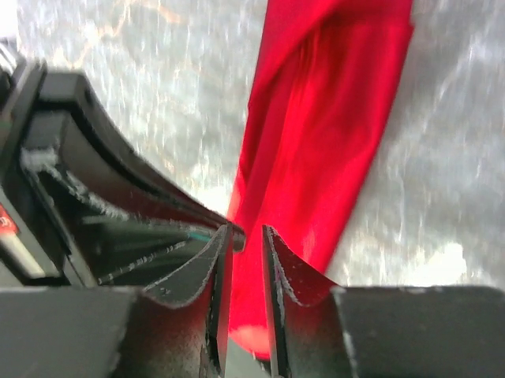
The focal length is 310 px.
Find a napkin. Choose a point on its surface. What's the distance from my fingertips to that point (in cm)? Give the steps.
Where the fingertips would meet: pixel (247, 232), depth ≈ 14.9 cm
Napkin: pixel (332, 119), depth ≈ 17.0 cm
Ahead = object depth - fingertip depth = 17.0 - 14.9 = 2.1 cm
Right of the fingertips ≈ 4.7 cm
Down from the fingertips ≈ -6.0 cm
Straight-line distance = √(ahead² + right² + down²) = √(2.1² + 4.7² + (-6.0)²) = 7.9 cm
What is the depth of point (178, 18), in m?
0.240
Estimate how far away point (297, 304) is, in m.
0.062
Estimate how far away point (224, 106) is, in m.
0.230
